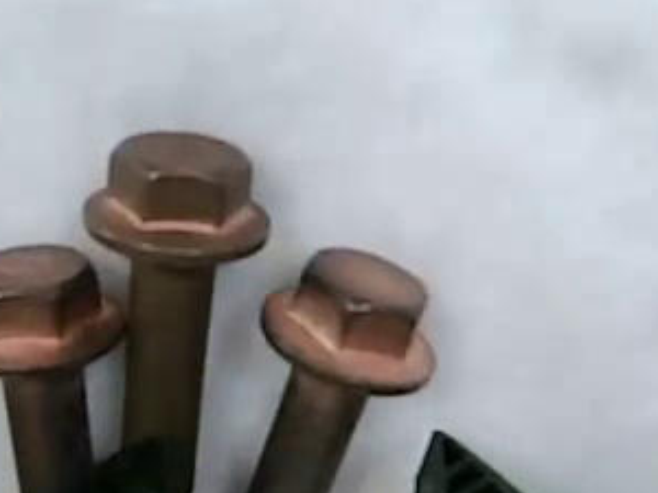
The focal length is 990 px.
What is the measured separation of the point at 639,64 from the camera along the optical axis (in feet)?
0.379

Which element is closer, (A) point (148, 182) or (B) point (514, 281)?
(A) point (148, 182)

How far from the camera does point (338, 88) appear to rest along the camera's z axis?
0.115m

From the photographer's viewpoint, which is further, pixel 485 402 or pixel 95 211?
pixel 485 402

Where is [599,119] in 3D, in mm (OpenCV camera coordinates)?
(30, -14, 117)

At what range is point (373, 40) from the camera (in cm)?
11.4

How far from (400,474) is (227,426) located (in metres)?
0.024

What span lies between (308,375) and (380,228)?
22 mm

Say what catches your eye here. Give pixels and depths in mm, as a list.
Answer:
- bolt [297, 485]: 118 mm

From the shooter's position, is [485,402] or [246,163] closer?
[246,163]

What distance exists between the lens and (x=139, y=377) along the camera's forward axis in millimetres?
115

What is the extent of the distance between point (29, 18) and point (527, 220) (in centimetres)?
6.2

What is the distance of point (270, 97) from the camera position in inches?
4.55

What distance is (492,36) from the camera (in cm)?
11.4

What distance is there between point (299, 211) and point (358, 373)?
0.023m

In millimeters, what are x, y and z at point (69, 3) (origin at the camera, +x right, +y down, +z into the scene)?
(-29, -27, 112)

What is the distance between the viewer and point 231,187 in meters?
0.102

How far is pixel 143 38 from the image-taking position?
11.3 cm
